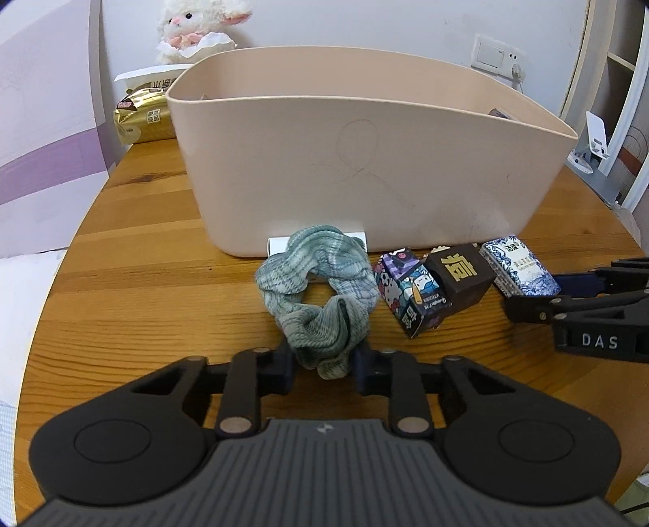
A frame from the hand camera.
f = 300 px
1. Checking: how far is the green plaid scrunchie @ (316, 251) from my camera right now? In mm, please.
I'd say 142 millimeters.
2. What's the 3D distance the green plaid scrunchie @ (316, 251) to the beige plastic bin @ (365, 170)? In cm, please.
Approximately 4.8 centimeters.
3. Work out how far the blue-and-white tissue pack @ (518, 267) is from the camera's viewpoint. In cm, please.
Estimated at 18.6 centimeters.
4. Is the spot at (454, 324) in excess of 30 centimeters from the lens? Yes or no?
No
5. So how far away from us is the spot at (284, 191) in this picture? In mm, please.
Roughly 152 millimeters.
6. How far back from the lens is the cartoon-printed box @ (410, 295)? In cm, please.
It's 16.4 centimeters away.
